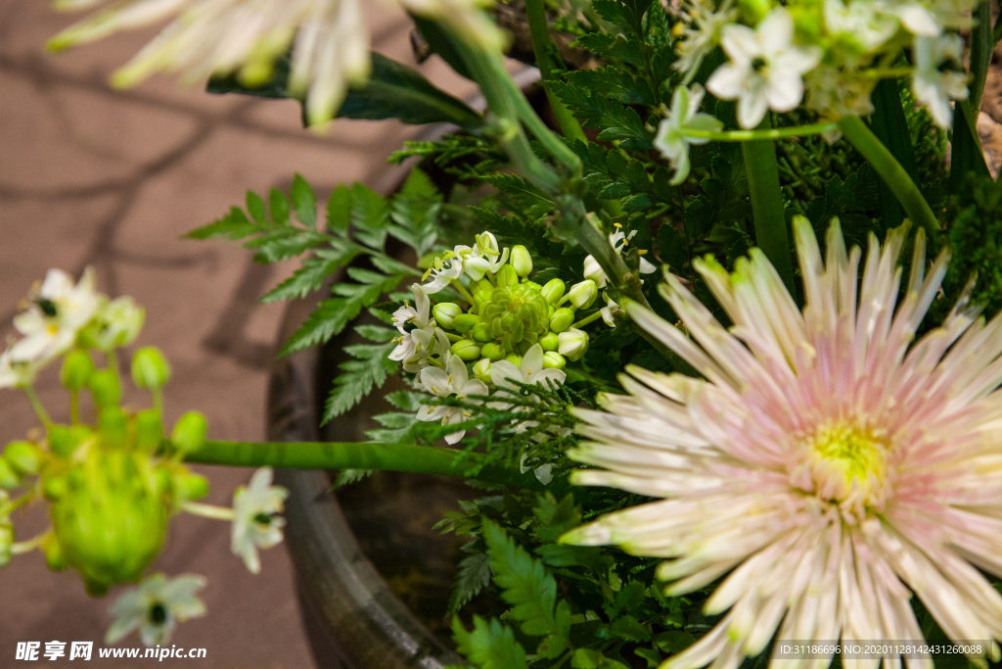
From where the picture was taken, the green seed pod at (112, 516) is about 6.6 inches away.
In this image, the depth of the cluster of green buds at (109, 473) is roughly 6.8 inches.
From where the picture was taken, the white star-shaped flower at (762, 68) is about 7.2 inches away.
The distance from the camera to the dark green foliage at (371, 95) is 7.4 inches.
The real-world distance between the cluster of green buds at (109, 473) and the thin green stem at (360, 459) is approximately 2.7 inches.
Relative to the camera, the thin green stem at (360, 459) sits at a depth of 9.0 inches.
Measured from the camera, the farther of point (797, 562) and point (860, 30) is point (797, 562).
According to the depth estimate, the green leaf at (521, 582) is 9.4 inches from the camera.
